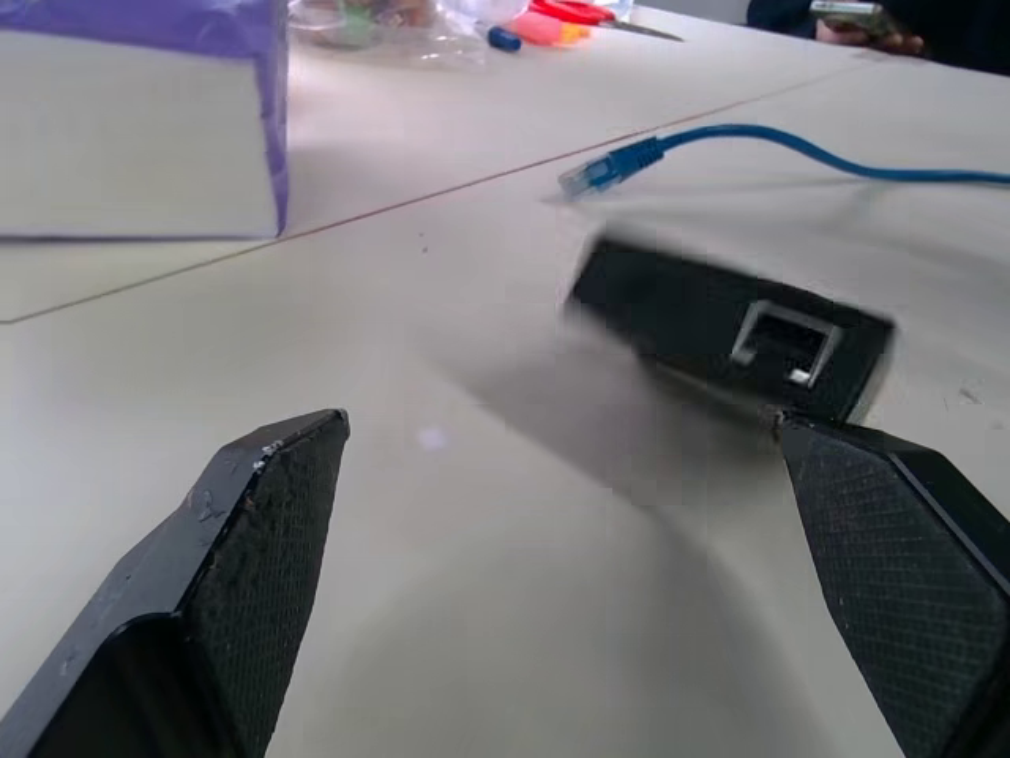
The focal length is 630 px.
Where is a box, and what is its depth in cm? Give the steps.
Pixel: (718, 324)
Edge pixels: (572, 286), (875, 376)
Span in pixels = √((875 − 572)² + (376 − 286)²) = 316 px
True span ≈ 5.3 cm
Distance = focal length × true span ÷ span in pixels = 630 × 5.3 ÷ 316 = 10.6 cm
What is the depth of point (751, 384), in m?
0.105
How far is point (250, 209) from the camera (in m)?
0.172
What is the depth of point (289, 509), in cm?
7.7
